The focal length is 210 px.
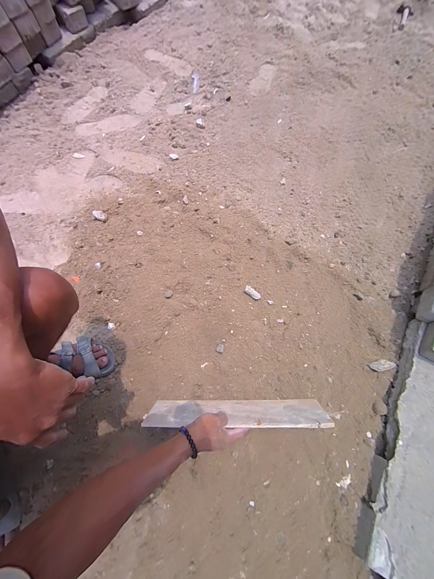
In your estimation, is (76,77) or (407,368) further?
(76,77)

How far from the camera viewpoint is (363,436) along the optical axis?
57.2cm

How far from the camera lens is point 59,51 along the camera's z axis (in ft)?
3.139

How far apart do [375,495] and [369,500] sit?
1.9cm

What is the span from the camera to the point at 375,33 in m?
1.133

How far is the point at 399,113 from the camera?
950 mm

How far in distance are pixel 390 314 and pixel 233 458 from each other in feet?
2.120

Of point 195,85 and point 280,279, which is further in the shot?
point 195,85

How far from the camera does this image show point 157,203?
797mm

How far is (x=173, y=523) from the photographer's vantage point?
0.489 metres

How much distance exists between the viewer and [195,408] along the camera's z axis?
0.502 m

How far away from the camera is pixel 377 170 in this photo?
86.1 cm

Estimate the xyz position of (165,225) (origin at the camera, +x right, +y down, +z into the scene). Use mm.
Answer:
(-188, -231, 767)

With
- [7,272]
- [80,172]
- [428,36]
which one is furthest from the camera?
[428,36]

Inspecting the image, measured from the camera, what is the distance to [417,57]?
108.1cm

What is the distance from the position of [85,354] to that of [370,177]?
3.957 feet

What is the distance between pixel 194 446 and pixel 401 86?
168.0 centimetres

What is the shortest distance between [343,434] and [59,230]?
3.563 ft

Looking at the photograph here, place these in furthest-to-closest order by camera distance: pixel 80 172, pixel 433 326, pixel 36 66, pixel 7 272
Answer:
pixel 36 66
pixel 80 172
pixel 433 326
pixel 7 272

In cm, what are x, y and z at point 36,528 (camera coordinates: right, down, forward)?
(-23.7, 31.3, 27.8)

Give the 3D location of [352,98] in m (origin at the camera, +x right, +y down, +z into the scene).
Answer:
(0.631, -0.888, 0.984)

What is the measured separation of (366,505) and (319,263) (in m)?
0.654
